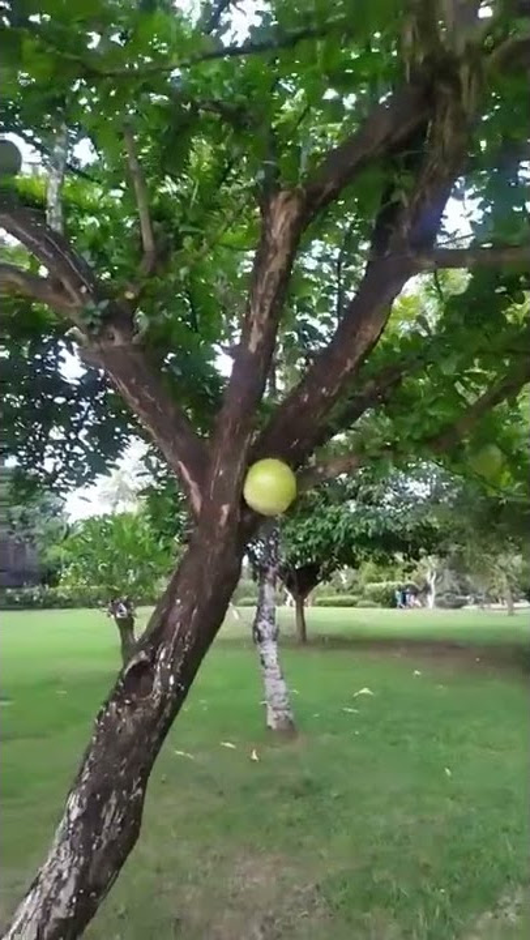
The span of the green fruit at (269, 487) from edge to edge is 0.17m.
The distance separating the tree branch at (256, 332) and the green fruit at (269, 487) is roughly 0.51m.
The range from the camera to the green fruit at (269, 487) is 4.56m.
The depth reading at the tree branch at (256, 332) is 4.74m.
